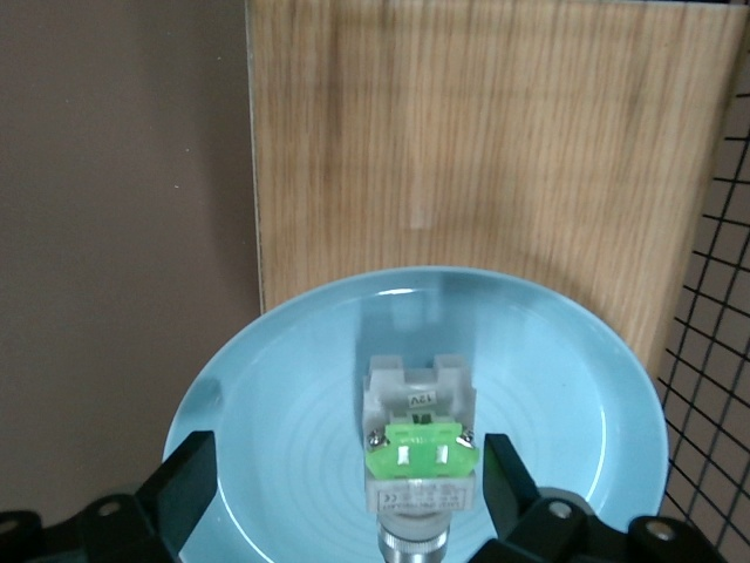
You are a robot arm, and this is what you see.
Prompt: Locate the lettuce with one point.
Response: No lettuce in view

